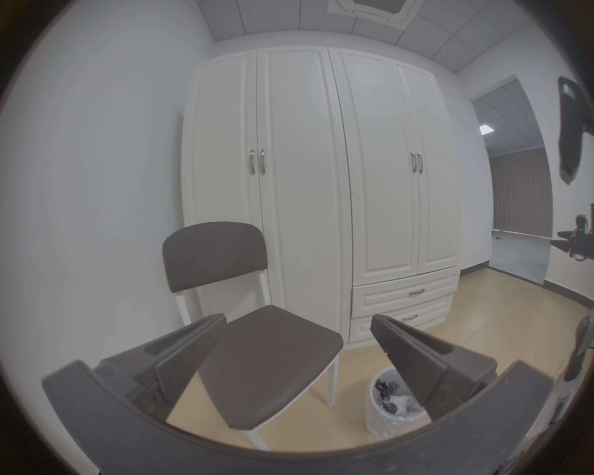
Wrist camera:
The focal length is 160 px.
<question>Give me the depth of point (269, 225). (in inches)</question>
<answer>27.3 in, roughly.</answer>
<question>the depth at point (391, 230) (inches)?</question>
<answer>Roughly 28.1 in.</answer>
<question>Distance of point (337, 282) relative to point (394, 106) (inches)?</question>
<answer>Around 38.4 in.</answer>
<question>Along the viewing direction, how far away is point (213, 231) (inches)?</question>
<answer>About 20.3 in.</answer>
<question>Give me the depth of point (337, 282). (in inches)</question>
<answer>Looks like 29.1 in.</answer>
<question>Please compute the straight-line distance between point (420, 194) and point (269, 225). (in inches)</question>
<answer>Best guess: 30.8 in.</answer>
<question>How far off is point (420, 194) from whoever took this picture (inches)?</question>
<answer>Approximately 27.2 in.</answer>
